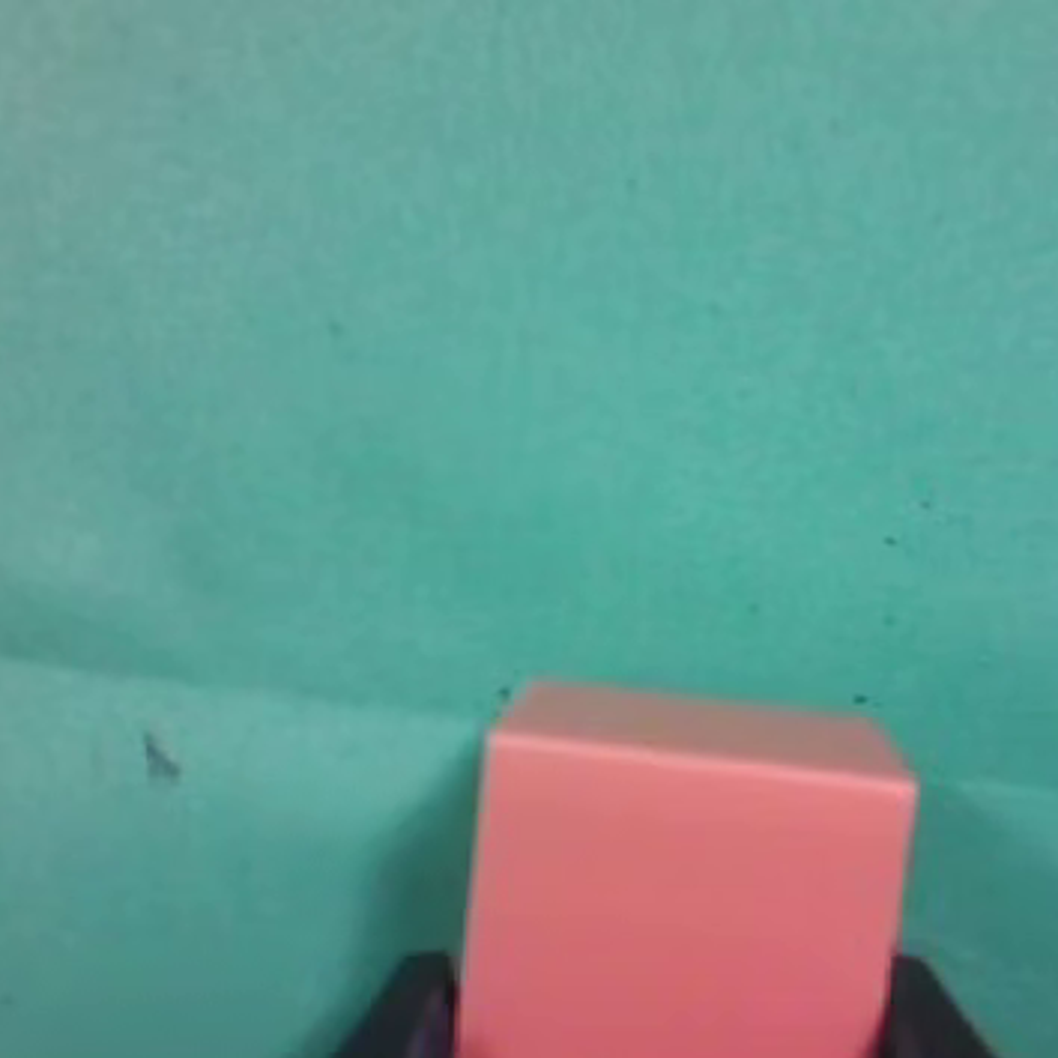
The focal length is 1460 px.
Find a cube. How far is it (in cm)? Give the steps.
Position in the image: (688, 880)
Edges: (470, 904), (892, 954)
Size in pixels = √((892 - 470)² + (954 - 904)²) = 425 px
Physical size ≈ 3.4 cm
Depth = focal length · physical size / size in pixels = 1460 · 3.4 / 425 = 11.7 cm
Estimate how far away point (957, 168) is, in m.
0.140
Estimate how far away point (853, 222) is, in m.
0.140
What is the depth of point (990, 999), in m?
0.148
